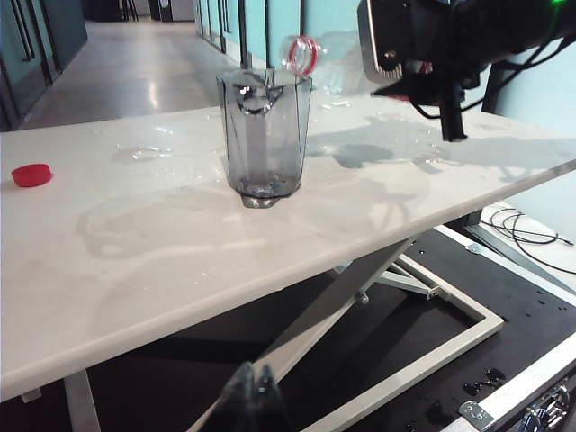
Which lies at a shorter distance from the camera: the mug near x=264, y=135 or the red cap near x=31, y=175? mug
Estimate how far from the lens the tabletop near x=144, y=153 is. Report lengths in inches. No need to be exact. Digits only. 19
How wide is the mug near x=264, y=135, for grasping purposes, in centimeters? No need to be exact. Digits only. 7
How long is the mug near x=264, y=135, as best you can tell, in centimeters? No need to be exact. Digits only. 12
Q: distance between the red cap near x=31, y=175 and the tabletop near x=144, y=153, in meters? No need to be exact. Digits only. 0.12
